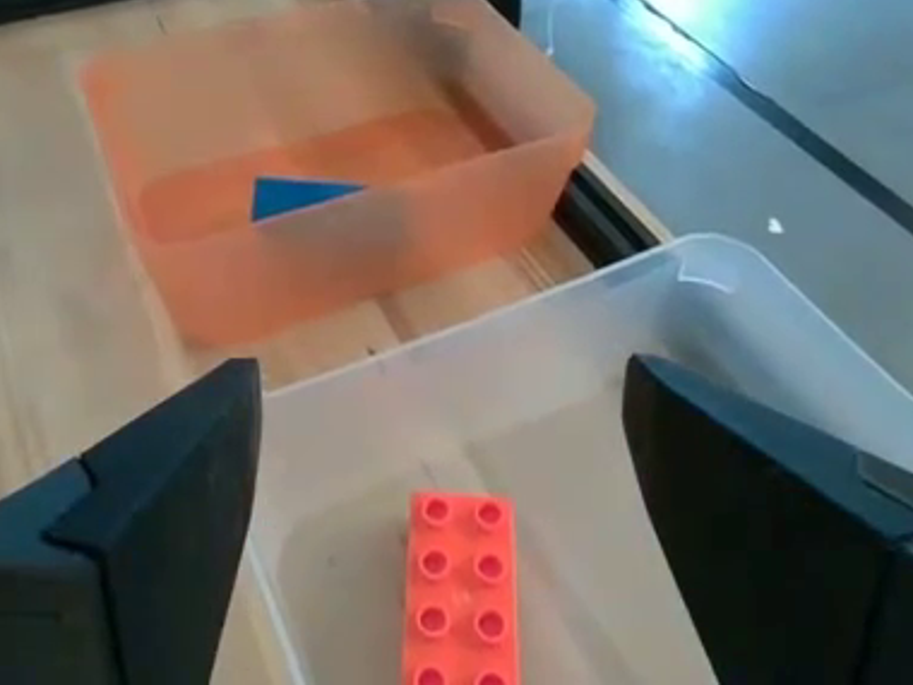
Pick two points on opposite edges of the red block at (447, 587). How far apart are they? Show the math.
Physical size: about 3.3 cm
Opposite edges: (404, 587), (517, 587)
Size in pixels = 517 - 404 = 113 px
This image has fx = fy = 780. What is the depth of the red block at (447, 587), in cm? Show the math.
Distance from the camera = focal length * physical size / size in pixels = 780 * 3.3 / 113 = 22.8 cm
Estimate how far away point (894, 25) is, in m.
2.204
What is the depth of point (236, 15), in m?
0.476
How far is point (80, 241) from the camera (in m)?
0.342
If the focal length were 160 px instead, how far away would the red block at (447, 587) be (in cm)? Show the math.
Distance from the camera = focal length * physical size / size in pixels = 160 * 3.3 / 113 = 4.7 cm
